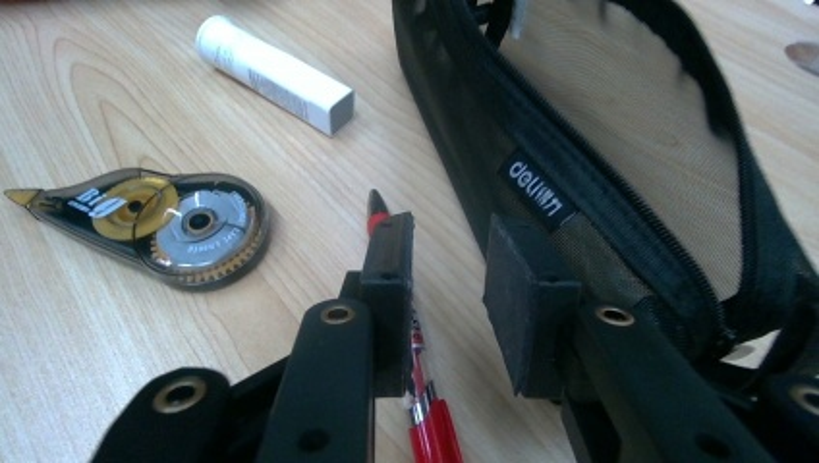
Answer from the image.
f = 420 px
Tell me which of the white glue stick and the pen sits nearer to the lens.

pen

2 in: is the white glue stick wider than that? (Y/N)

N.

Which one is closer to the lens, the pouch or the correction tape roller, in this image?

correction tape roller

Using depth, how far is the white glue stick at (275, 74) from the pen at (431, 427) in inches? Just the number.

6.8

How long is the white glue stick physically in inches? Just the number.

3.6

